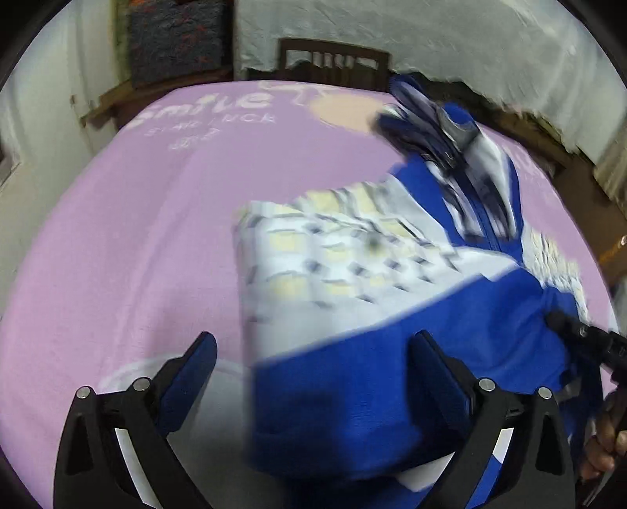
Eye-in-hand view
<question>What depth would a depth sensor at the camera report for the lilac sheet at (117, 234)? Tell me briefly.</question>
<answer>148mm.</answer>
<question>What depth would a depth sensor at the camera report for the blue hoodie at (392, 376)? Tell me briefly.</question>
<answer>103mm.</answer>
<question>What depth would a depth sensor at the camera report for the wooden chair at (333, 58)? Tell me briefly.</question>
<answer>552mm.</answer>
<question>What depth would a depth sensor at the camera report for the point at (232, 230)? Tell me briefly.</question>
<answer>159mm.</answer>
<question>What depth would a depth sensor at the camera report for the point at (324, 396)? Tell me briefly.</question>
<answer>95mm.</answer>
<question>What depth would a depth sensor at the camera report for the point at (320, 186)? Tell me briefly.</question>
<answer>197mm.</answer>
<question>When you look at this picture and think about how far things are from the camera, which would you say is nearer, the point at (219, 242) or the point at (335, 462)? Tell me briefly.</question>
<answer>The point at (335, 462).</answer>
